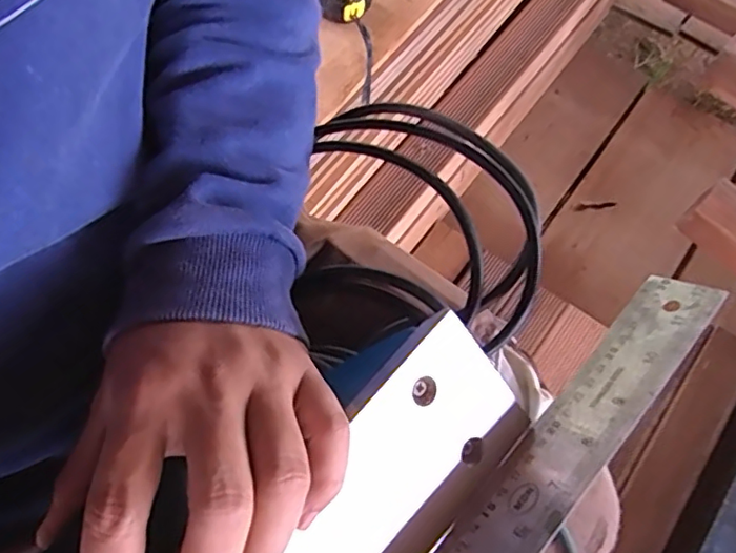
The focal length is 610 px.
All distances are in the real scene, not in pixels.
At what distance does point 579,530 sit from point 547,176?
30.68 inches

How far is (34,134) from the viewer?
0.667 feet

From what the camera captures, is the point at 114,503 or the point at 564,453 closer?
the point at 114,503

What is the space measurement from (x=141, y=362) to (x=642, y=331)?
23.5 centimetres

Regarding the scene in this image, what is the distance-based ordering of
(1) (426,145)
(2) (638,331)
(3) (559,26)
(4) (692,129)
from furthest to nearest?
(4) (692,129), (3) (559,26), (1) (426,145), (2) (638,331)

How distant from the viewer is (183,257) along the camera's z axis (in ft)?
0.84

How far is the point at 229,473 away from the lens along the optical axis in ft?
0.63

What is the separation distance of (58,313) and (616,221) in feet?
2.96

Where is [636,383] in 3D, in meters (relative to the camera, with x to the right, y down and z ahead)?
(0.122, 0.049, 0.290)

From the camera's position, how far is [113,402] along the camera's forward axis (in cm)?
22.2

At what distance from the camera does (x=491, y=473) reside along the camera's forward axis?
28.1cm

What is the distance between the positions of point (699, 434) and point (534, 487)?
0.67 metres

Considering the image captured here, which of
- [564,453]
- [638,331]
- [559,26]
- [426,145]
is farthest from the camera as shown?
[559,26]

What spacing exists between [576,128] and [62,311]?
0.97 meters

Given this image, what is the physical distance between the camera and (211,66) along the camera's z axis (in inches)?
11.67

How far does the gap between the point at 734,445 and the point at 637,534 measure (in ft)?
0.81

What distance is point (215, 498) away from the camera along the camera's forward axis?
187 millimetres

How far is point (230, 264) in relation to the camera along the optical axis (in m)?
0.26

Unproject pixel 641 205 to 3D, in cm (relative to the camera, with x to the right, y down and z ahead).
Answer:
(42.8, -11.2, 99.6)

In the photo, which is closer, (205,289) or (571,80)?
(205,289)

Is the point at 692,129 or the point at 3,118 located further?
the point at 692,129

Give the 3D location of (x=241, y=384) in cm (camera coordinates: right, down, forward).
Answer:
(-4.7, 3.9, 21.9)

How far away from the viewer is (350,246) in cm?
38.4
